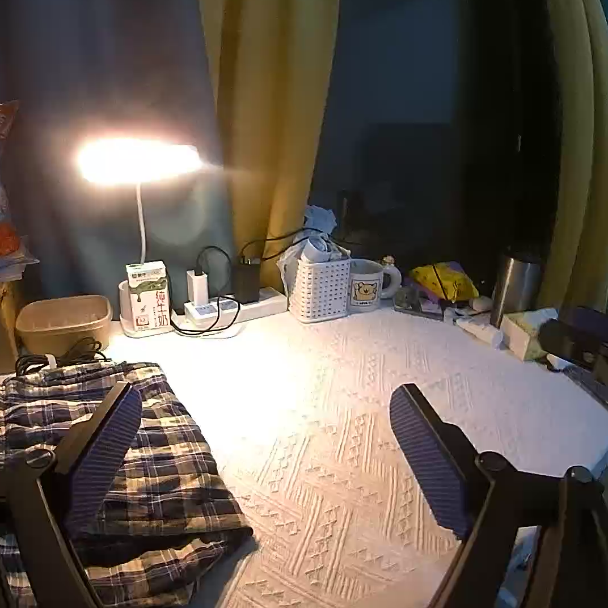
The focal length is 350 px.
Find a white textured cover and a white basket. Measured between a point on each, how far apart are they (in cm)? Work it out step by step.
White textured cover: pixel (349, 554), depth ≈ 23.4 cm
White basket: pixel (320, 283), depth ≈ 60.8 cm
Gap across the image ≈ 24.5 cm
Depth gap = 60.8 − 23.4 = 37.4 cm
Distance = √(gap across the image² + depth gap²) = √(24.5² + 37.4²) = 44.7 cm
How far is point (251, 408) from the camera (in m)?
0.42
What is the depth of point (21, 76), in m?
0.38
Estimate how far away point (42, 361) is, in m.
0.42
